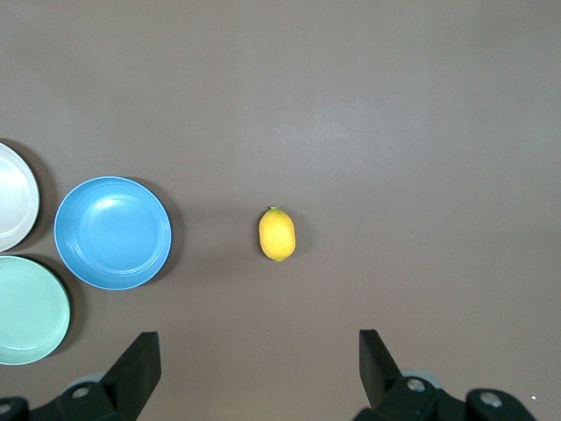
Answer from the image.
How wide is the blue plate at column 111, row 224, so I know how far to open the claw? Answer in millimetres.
Approximately 197 millimetres

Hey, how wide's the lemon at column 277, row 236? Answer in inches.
Approximately 2.2 inches

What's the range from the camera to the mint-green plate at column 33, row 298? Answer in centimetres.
Approximately 59.9 centimetres

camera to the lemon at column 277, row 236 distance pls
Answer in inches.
Approximately 21.3 inches

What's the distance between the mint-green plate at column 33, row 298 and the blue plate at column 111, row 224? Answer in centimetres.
Approximately 19.7 centimetres

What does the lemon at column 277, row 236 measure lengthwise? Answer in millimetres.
Approximately 85 millimetres

